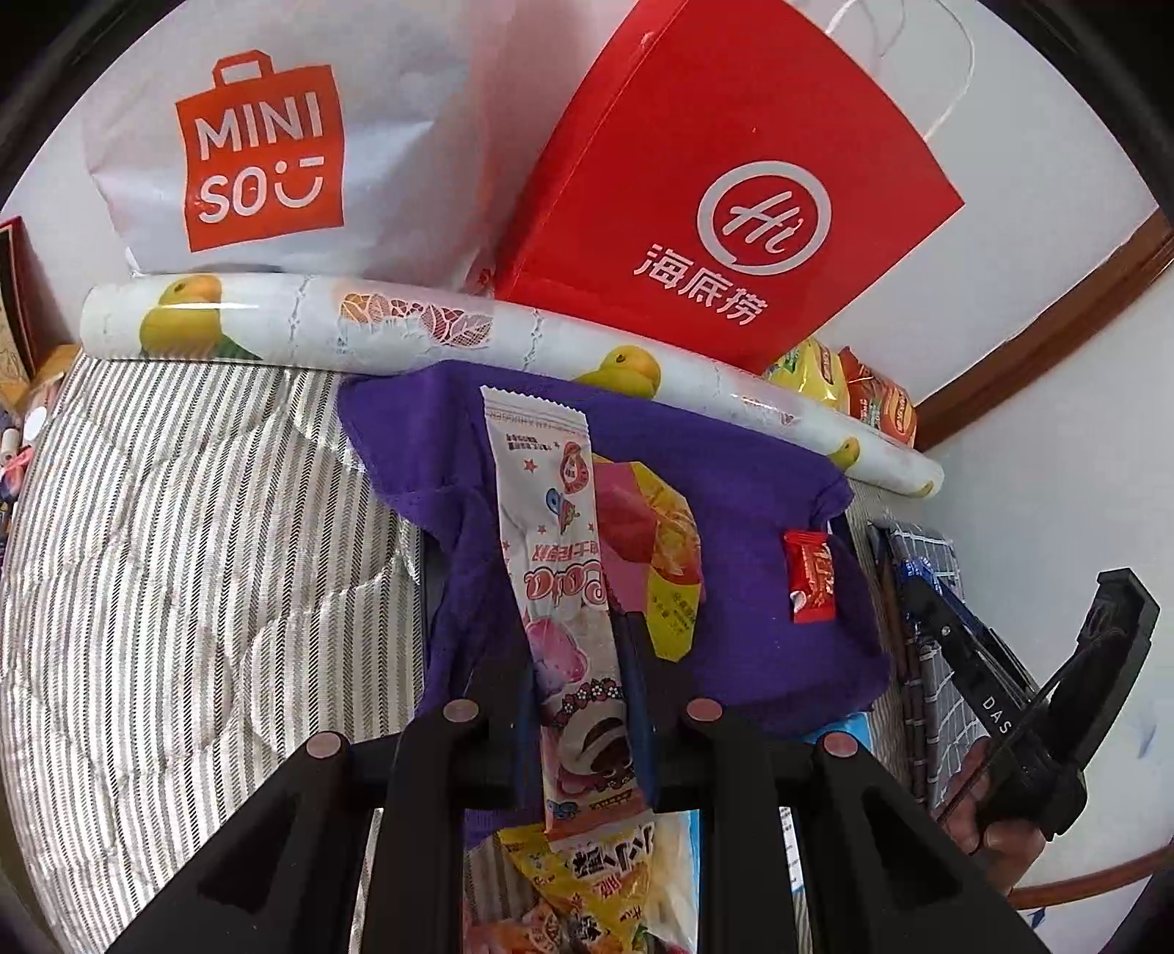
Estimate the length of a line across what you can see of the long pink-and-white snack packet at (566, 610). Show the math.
True size ≈ 2.0 cm
Opposite edges: (522, 617), (607, 604)
Apparent size = √((607 − 522)² + (617 − 604)²) = 86 px
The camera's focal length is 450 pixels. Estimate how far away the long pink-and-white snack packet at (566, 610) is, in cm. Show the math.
Depth = focal length × true size ÷ apparent size = 450 × 2.0 ÷ 86 = 10.5 cm
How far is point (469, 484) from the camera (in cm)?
19.6
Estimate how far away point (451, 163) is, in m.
0.159
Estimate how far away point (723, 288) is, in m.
0.257
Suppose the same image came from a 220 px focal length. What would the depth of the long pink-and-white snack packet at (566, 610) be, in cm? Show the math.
Depth = focal length × true size ÷ apparent size = 220 × 2.0 ÷ 86 = 5.1 cm
